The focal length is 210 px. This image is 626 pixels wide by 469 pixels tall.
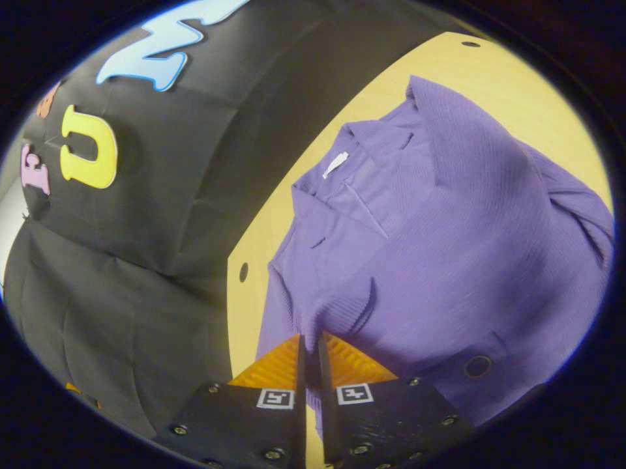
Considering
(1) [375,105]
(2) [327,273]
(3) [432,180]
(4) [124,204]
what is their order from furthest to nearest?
(4) [124,204] > (1) [375,105] > (2) [327,273] > (3) [432,180]

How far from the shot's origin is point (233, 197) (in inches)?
20.49

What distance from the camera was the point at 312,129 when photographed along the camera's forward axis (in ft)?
1.352

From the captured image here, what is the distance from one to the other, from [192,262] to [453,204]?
0.813m

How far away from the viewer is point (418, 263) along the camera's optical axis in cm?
14.7

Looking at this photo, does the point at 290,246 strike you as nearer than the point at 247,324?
Yes

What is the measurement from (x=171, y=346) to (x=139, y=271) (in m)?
0.542

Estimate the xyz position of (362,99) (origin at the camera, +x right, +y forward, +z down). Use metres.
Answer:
(0.103, 0.327, -0.304)

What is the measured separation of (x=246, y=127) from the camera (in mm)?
376

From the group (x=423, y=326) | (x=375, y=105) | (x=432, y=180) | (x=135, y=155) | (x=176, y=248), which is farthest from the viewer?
(x=176, y=248)

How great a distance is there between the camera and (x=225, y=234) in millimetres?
624

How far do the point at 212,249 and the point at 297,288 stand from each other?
508 mm

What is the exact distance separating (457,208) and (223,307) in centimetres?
111.4

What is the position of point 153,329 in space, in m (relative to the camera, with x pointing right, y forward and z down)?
(-0.904, 0.814, 0.616)

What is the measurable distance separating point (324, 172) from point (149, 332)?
128.8cm

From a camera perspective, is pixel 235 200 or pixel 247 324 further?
pixel 235 200

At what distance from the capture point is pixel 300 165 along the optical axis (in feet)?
1.446

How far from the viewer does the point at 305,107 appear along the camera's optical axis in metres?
0.366

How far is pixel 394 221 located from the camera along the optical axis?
0.201 m

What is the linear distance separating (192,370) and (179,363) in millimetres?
84

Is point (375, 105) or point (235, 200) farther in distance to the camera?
point (235, 200)

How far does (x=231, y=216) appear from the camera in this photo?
57.0cm

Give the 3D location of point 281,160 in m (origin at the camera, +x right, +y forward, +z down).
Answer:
(-0.072, 0.460, -0.198)
